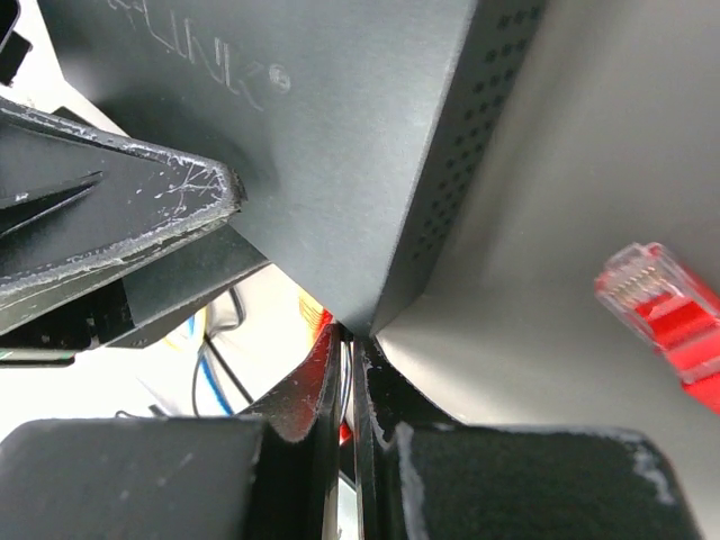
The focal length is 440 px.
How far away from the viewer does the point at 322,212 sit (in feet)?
0.326

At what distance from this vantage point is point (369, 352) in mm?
114

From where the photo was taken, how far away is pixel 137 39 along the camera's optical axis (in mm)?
124

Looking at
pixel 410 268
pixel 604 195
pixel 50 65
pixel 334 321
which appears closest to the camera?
pixel 604 195

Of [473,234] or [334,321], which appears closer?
[473,234]

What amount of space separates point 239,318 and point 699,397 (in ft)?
0.693

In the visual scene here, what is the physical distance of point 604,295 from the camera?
8.5 cm

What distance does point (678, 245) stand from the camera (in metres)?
0.080

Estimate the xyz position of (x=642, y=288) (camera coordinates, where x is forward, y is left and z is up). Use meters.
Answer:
(0.081, -0.051, -0.004)

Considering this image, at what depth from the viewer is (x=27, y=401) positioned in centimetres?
73.6

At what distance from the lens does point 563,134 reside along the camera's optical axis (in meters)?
0.086

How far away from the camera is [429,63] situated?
65 mm

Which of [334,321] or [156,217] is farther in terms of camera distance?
[334,321]

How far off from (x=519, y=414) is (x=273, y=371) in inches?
6.17

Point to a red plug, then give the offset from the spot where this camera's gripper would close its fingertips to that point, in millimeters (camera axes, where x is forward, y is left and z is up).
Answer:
[658,297], offset (-69, -56, 15)

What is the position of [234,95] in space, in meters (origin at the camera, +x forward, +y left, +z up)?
(0.102, 0.031, 0.040)

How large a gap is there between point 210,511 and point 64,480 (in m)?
0.011

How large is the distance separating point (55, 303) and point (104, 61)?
91mm
